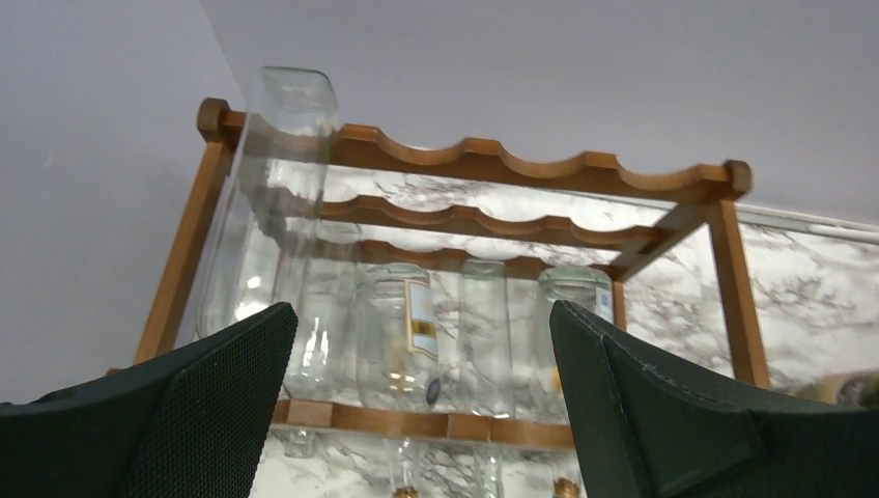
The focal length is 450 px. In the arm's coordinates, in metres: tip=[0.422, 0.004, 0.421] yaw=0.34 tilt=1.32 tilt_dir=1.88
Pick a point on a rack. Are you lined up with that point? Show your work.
Rack: at (703, 187)
Spot straight below the gripper: (401, 422)
Error right in the image: about 0.237 m
Error up in the image: about 0.157 m
Image right, in the arm's axes = (cos(yaw), sin(yaw)) = (cos(0.34), sin(0.34)) = (0.943, 0.333)
Image up, in the arm's axes = (-sin(yaw), cos(yaw)) = (-0.333, 0.943)
Move = error right * image right + error up * image up = 0.237 * (0.943, 0.333) + 0.157 * (-0.333, 0.943) = (0.171, 0.227) m
Goal = tip + move = (0.422, 0.004) + (0.171, 0.227) = (0.593, 0.231) m
Distance to move = sqrt(0.171^2 + 0.227^2) = 0.284 m
Lined up (within 0.02 m)? 0.284 >= 0.02, so no
